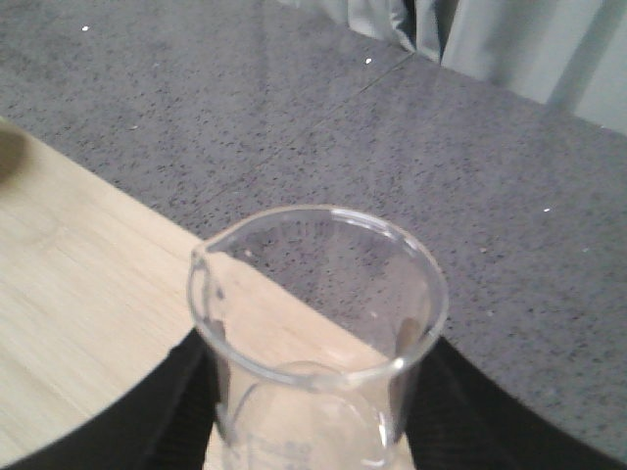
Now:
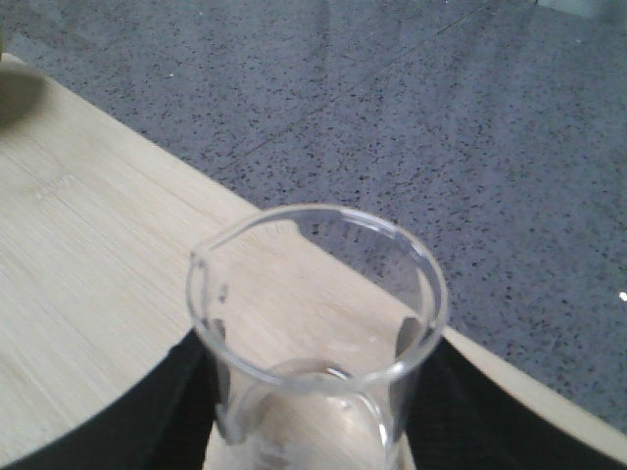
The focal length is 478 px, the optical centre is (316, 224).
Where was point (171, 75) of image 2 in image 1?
[135, 127]
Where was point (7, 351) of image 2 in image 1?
[37, 374]
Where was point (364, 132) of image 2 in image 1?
[303, 182]
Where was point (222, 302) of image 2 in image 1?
moved
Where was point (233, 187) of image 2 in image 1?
[198, 231]
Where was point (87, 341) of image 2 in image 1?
[100, 364]
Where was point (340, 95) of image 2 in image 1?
[282, 148]
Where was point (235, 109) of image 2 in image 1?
[194, 160]
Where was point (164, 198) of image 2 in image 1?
[146, 246]
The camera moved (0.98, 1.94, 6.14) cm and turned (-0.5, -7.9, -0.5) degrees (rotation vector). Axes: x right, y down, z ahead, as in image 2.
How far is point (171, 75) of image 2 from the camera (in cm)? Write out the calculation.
In image 1: (135, 127)
Lens distortion: small
With the camera's turn undone = (135, 127) rotated by (0.5, 7.9, 0.5) degrees = (208, 125)
Shift in y = 125 − 75 = 50 px
Pixels from centre = 125 − 224 = -99 px
Depth = (focal length × move down − pixels from centre × move ahead) / shift = (478 × 1.94 − (-99) × 6.14) / 50 = (927.32 − (-607.86)) / 50 = 1535.18 / 50 = 30.7 cm
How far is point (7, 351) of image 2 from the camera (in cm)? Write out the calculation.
In image 1: (37, 374)
Lens distortion: small
With the camera's turn undone = (37, 374) rotated by (0.5, 7.9, 0.5) degrees = (119, 358)
Shift in x = 119 − 7 = 112 px
Pixels from centre = 119 − 316 = -197 px
Depth = (focal length × move right − pixels from centre × move ahead) / shift = (478 × 0.98 − (-197) × 6.14) / 112 = (468.44 − (-1209.58)) / 112 = 1678.02 / 112 = 15.0 cm
